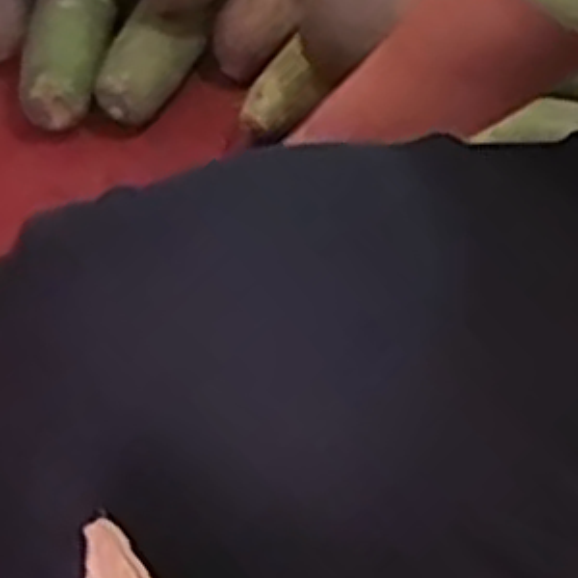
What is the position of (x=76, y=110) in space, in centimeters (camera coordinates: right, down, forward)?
(-14.5, -12.2, 83.8)

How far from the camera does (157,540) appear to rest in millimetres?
242

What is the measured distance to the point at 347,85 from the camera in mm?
595

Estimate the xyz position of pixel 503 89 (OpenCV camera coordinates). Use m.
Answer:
(0.096, -0.090, 0.548)

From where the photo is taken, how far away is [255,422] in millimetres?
249

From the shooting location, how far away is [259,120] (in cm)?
82.7

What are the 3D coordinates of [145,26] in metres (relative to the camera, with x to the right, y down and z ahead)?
(-0.100, -0.184, 0.854)

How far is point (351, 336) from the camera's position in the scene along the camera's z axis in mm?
254

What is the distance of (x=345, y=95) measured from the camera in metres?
0.591

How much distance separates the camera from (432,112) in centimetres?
56.9

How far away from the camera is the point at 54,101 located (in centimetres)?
82.5

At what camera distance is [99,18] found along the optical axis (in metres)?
0.854
